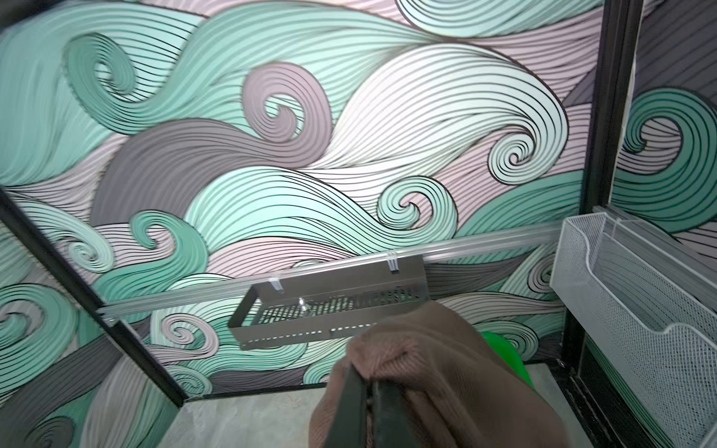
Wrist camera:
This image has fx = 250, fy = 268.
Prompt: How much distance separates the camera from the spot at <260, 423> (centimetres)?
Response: The spot at <260, 423> sits about 71.7 cm away.

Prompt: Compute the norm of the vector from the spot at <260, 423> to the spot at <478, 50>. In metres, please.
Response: The distance is about 0.982 m.

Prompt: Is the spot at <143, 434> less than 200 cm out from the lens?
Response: yes

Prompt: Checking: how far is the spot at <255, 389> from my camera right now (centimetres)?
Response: Its depth is about 80.9 cm.

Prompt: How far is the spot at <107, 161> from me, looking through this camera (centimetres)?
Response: The spot at <107, 161> sits about 52.2 cm away.

